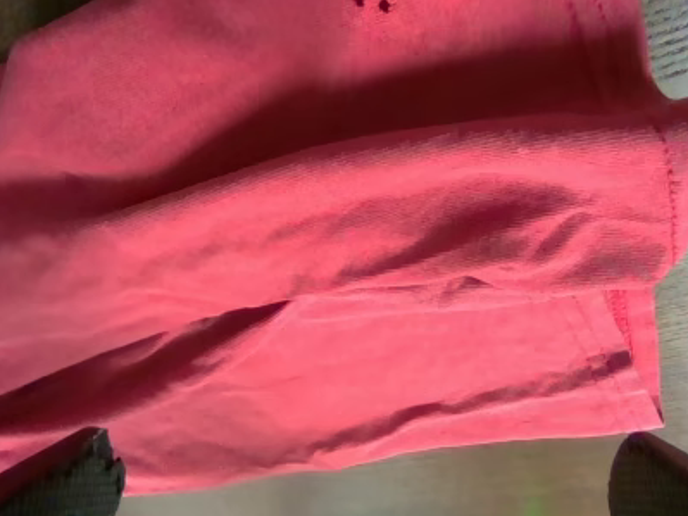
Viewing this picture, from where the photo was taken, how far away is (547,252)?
148 mm

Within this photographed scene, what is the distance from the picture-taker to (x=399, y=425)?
253 mm

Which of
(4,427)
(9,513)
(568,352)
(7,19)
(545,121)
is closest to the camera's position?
(9,513)

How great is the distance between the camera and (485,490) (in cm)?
29.6

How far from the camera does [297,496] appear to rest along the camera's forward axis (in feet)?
1.083

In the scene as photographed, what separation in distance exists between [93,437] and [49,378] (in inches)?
7.90

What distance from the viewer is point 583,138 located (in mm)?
127

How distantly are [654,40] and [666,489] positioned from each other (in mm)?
108

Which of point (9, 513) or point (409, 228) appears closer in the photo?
point (9, 513)

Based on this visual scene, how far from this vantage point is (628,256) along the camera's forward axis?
148 mm

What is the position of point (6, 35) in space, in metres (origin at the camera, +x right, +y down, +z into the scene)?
(-0.095, -0.063, 0.160)

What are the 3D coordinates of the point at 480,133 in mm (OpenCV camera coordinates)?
(33, -30, 133)

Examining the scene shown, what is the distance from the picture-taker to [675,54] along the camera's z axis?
135 mm

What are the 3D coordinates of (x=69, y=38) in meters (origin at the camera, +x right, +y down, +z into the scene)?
(-0.070, -0.056, 0.144)

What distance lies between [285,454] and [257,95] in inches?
7.62

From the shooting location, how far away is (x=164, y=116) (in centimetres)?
15.4

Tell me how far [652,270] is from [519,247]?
3.7cm

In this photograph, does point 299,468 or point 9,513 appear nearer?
point 9,513

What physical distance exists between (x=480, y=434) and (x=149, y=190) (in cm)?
17.4

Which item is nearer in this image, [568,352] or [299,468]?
[568,352]

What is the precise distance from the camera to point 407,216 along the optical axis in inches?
6.09

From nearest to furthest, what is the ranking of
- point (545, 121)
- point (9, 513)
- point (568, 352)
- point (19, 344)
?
1. point (9, 513)
2. point (545, 121)
3. point (568, 352)
4. point (19, 344)

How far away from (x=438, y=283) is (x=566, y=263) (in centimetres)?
3.9
